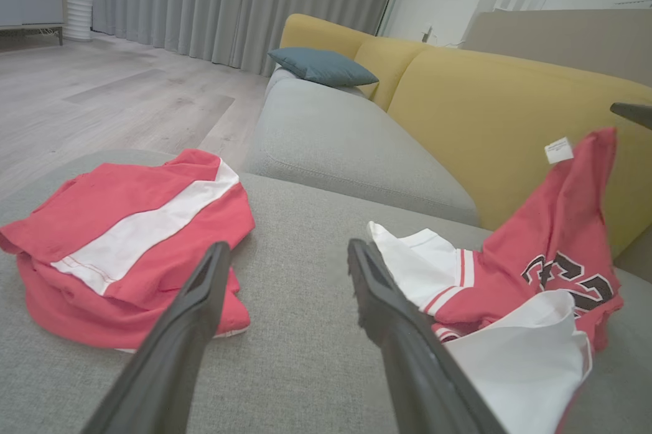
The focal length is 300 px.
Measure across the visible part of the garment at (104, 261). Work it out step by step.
Actual span ≈ 24.2 cm
Endpoints: (30, 313), (234, 173)
Span in the image = √((234 - 30)² + (313 - 173)²) = 247 px
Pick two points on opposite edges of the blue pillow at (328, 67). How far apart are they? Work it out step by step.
Actual span ≈ 65.3 cm
Endpoints: (268, 53), (378, 80)
Span in the image = √((378 - 268)² + (80 - 53)²) = 113 px
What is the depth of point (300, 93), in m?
1.14
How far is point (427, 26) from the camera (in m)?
2.04
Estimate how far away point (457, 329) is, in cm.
24.8
